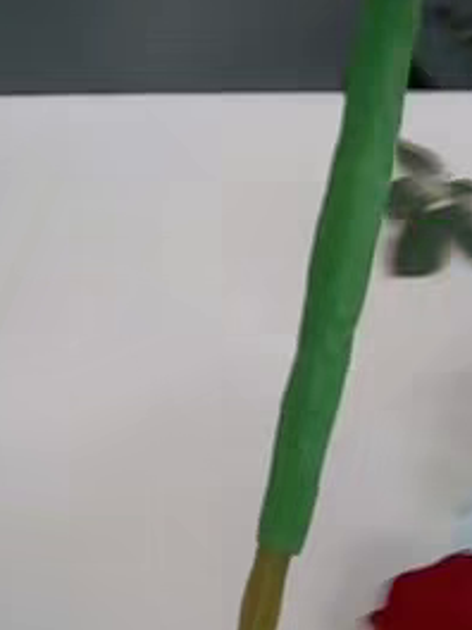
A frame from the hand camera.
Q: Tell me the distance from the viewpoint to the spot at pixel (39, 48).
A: 212.6 centimetres
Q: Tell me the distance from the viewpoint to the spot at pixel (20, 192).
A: 49.8 centimetres
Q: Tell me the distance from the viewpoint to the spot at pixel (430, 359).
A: 54.7 centimetres
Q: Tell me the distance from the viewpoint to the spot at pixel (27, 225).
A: 48.1 centimetres
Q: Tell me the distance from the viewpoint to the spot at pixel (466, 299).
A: 60.9 centimetres
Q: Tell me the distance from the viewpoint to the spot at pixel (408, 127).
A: 74.2 centimetres
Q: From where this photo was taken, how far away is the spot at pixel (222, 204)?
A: 56.8 centimetres
